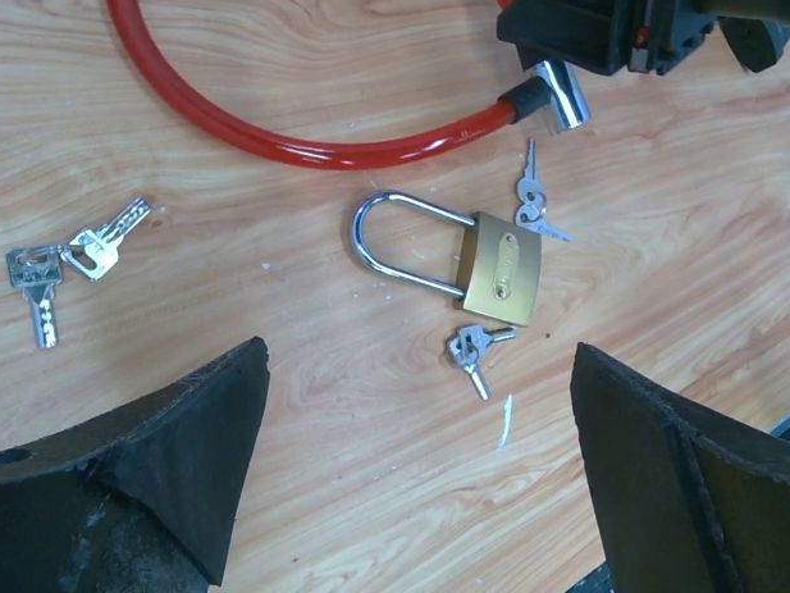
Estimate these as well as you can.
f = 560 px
### Work out how far left or right the padlock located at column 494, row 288 is from the claw.
right by 40mm

### What's the approach-axis offset to the key located at column 35, row 267 from the fingertips?
64mm

### Quick check: fingertips to the padlock, along the approach axis, how far?
114mm

### How far do I need to slide sideways to line up with the key located at column 35, row 267?
left by 154mm

